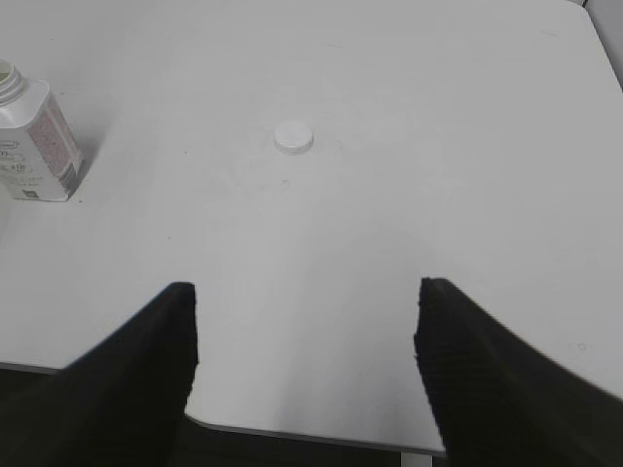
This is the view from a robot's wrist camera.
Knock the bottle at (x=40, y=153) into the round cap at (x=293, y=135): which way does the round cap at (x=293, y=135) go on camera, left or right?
Right

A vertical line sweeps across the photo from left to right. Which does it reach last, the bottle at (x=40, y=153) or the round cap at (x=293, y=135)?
The round cap

